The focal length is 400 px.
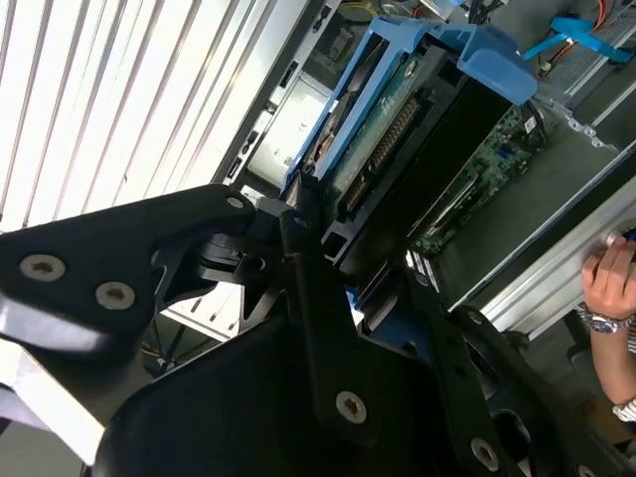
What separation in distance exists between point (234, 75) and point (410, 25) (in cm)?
43.8

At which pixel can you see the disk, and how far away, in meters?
(397, 130), 0.116 meters

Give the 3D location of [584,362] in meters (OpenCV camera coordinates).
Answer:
(0.580, 0.271, 0.841)

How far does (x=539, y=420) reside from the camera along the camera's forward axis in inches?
3.56

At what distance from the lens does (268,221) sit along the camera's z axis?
116mm

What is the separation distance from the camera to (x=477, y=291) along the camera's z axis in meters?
0.483

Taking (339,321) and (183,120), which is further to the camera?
(183,120)

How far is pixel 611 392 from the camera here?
80.5cm

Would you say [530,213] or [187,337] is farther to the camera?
[187,337]

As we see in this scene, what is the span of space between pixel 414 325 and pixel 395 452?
0.139 ft

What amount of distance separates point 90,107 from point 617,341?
955mm

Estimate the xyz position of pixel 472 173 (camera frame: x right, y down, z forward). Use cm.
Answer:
(20.3, -8.2, 51.0)

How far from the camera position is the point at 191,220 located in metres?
0.094

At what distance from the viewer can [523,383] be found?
0.098 meters

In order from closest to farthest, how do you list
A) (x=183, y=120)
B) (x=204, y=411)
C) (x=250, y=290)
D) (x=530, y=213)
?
(x=204, y=411) → (x=250, y=290) → (x=530, y=213) → (x=183, y=120)

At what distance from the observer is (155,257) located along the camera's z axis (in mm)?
87

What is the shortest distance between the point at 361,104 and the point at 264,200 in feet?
0.201

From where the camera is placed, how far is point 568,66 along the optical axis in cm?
41.0
